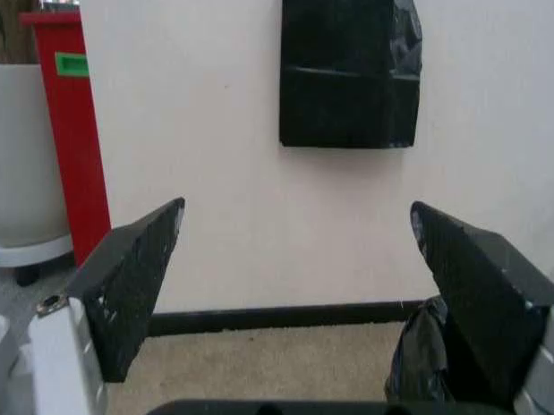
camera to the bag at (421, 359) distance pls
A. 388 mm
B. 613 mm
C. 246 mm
A. 388 mm
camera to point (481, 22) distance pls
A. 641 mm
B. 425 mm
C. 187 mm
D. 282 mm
A. 641 mm
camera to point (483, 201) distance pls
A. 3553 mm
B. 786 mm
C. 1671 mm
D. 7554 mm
B. 786 mm
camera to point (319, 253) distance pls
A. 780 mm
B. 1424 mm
A. 780 mm
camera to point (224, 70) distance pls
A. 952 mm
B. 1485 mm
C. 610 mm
C. 610 mm
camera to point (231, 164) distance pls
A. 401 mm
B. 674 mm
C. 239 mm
B. 674 mm
